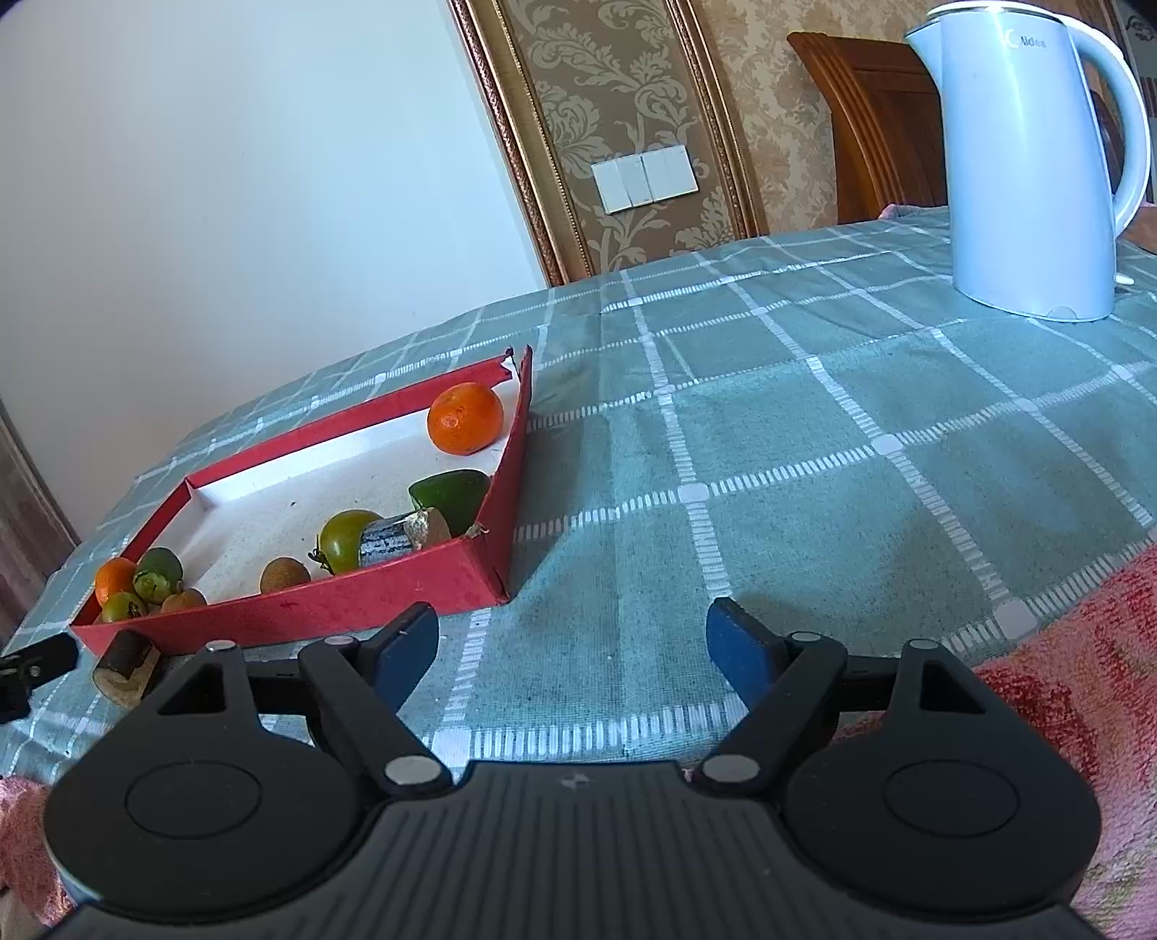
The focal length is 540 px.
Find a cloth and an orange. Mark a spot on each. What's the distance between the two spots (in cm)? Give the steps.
Cloth: pixel (795, 448), depth ≈ 22.9 cm
Orange: pixel (466, 419), depth ≈ 30.1 cm
Gap across the image ≈ 16.2 cm
Depth gap = 30.1 − 22.9 = 7.2 cm
Straight-line distance = √(gap across the image² + depth gap²) = √(16.2² + 7.2²) = 17.7 cm
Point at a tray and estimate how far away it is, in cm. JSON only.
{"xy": [325, 607], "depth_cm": 20.0}
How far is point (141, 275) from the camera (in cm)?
71.7
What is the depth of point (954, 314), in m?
0.29
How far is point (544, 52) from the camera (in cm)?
66.5
